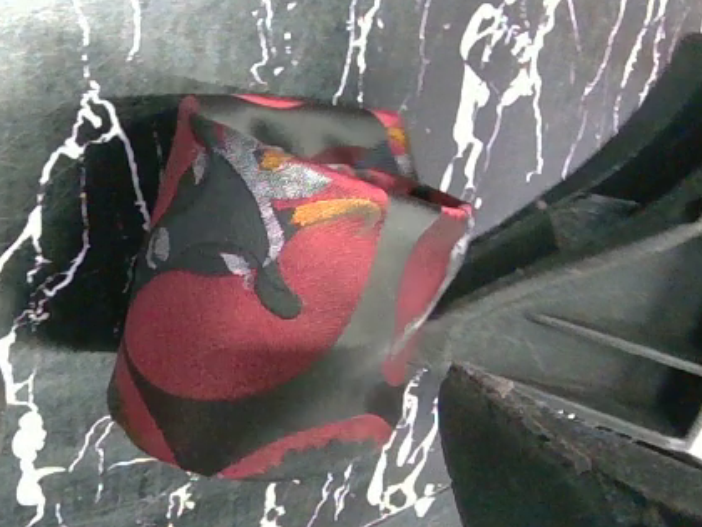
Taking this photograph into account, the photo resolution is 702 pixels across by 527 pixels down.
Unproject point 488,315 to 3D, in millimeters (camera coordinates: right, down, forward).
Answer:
(37, 14, 207)

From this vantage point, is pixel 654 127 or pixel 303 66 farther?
pixel 654 127

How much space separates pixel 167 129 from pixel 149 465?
10.0 centimetres

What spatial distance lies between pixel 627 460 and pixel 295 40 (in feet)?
0.46

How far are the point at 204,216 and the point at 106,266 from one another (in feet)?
0.15

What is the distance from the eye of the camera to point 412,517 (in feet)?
1.16

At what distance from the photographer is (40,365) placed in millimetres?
169

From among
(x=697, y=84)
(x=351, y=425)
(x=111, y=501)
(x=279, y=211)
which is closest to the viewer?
(x=279, y=211)

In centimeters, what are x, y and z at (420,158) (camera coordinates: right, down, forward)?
(2.3, -3.6, 25.7)

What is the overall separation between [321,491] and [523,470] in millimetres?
183

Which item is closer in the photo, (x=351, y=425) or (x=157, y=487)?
(x=351, y=425)

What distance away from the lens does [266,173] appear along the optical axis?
0.14m

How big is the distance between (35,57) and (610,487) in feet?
0.43

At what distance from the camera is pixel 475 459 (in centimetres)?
13.1

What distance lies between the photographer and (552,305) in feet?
0.68

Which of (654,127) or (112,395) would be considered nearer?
(112,395)

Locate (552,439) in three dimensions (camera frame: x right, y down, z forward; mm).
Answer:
(27, 24, 104)

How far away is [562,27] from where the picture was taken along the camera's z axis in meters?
0.30

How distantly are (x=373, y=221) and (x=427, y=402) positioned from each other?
0.19m

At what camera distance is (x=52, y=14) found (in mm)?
144

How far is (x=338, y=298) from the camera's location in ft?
0.48

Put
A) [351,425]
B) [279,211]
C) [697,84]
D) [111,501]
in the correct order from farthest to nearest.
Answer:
[697,84] > [111,501] > [351,425] > [279,211]

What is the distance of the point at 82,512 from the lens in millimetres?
195
